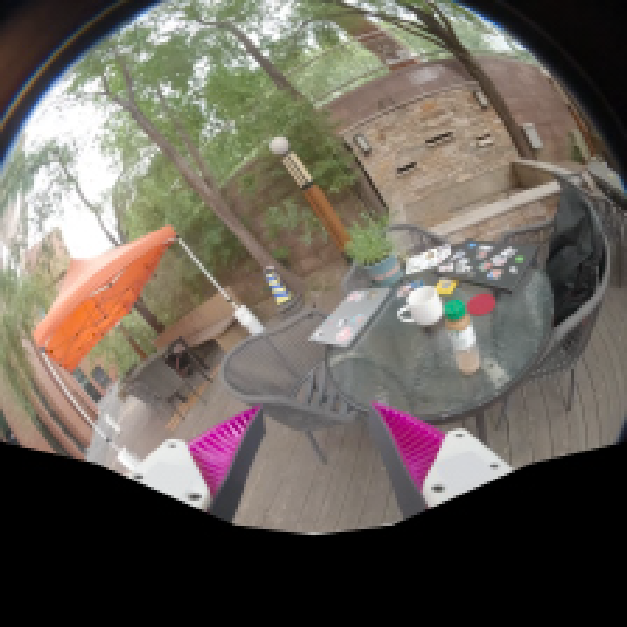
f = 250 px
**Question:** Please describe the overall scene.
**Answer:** The photo shows an outdoor patio with a wooden deck, where a round glass table holds a white mug, a bottle with a green cap, a potted plant and sticker-covered laptops. Dark woven chairs surround the table, and an orange canopy stands to the left. Trees and a stone wall are in the background, while two magenta gripper fingers appear in the foreground.

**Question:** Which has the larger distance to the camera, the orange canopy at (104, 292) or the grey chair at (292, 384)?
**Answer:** The orange canopy

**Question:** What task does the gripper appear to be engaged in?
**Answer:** Approaching items on a patio table

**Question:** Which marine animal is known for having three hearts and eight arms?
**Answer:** The octopus

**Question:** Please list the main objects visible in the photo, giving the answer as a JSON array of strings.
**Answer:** ["glass table", "chairs", "mug", "bottle", "potted plant", "laptops with stickers", "canopy", "trees", "lamp post", "stone wall", "gripper fingers"]

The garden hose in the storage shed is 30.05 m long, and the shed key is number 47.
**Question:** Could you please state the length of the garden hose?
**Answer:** The garden hose is 30.05 m long.

